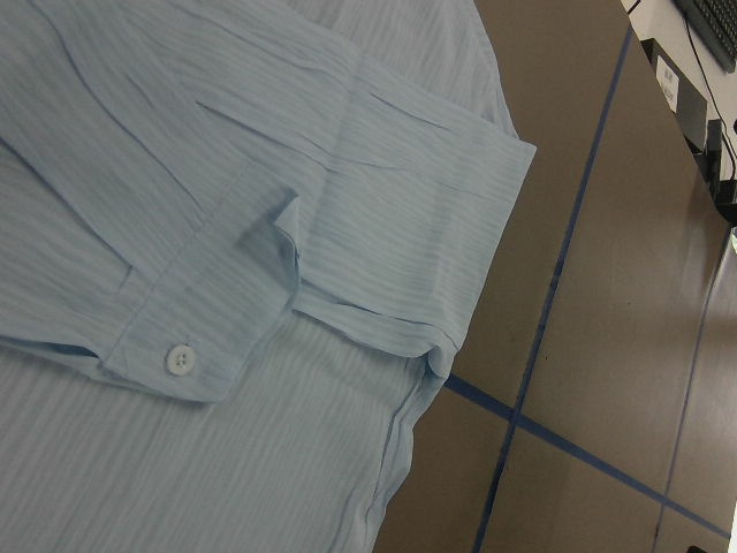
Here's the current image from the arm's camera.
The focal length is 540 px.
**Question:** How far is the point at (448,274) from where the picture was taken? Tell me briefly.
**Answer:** I'd say 33.0 cm.

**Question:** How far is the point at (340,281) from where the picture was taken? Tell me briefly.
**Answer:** I'd say 27.9 cm.

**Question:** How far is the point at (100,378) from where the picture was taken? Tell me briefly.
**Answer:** I'd say 20.5 cm.

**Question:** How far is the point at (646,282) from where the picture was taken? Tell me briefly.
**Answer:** I'd say 59.4 cm.

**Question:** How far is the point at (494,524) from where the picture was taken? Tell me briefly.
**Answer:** I'd say 40.6 cm.

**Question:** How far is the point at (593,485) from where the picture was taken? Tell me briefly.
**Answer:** I'd say 52.7 cm.

